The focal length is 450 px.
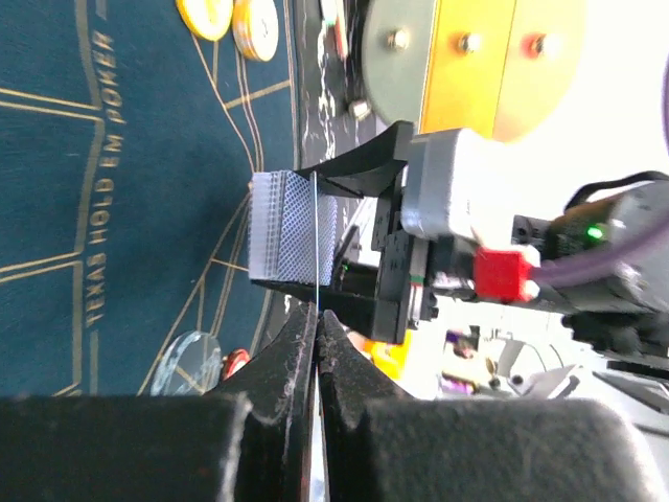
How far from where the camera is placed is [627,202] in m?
0.193

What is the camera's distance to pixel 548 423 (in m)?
0.033

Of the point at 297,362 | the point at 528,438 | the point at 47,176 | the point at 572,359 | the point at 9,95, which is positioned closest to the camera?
the point at 528,438

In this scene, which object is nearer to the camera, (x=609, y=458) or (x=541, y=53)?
(x=609, y=458)

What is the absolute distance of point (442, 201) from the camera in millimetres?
172

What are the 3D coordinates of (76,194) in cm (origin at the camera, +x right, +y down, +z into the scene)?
(-10.7, -2.4, 18.4)

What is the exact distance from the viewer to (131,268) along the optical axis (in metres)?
0.228

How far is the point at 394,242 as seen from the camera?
0.829ft

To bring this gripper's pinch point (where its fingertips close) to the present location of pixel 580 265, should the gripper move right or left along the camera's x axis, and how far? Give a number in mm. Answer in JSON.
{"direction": "right", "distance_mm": 102}

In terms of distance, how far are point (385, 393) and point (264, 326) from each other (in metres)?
0.348

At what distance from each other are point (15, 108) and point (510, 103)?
18.61 inches

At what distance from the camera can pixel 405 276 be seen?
229mm

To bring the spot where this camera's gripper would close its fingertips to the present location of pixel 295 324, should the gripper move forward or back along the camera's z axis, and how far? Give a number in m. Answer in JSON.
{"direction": "back", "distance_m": 0.029}

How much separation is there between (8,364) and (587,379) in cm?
97.2

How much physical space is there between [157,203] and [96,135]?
2.18 inches

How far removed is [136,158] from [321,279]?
13.9 cm

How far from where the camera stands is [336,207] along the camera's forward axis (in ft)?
1.098

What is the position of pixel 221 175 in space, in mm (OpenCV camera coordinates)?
(-73, -49, 291)

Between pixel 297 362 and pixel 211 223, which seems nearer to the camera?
pixel 297 362

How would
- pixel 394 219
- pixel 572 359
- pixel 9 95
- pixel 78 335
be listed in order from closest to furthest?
pixel 9 95 < pixel 78 335 < pixel 394 219 < pixel 572 359

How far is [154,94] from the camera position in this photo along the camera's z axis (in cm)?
22.0

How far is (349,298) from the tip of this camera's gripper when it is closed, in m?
0.102

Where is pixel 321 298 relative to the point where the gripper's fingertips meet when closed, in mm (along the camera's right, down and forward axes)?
(-1, 9, 118)

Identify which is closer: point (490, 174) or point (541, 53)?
point (490, 174)

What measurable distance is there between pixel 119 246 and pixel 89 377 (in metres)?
0.064

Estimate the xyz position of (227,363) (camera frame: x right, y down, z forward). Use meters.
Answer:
(-0.083, 0.087, 0.349)

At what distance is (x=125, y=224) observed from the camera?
218 mm
